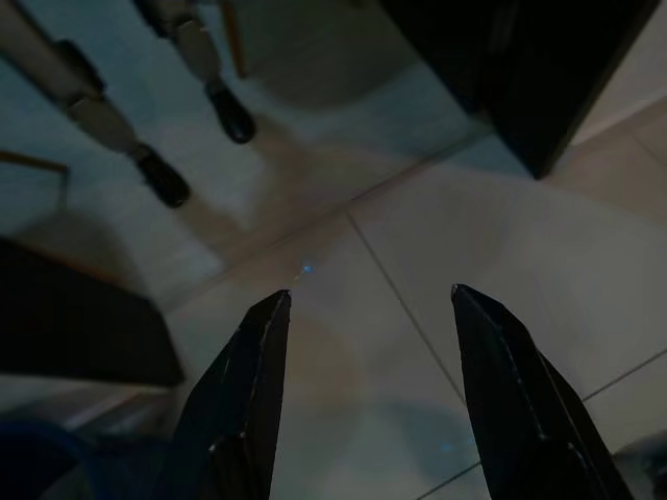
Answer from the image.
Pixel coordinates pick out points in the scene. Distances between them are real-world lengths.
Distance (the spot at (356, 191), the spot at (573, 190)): 43.0 cm
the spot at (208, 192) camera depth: 92.5 cm
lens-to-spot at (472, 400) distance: 9.8 cm
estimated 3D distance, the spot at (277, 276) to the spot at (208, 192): 25.1 cm
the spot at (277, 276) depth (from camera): 84.7 cm
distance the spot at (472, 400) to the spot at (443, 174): 83.0 cm
